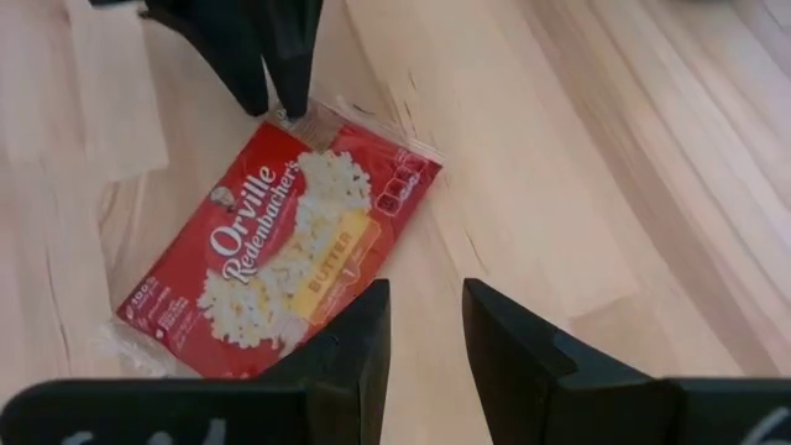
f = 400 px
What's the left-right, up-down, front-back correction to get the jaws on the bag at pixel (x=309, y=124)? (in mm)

62 left, 26 up and 158 forward

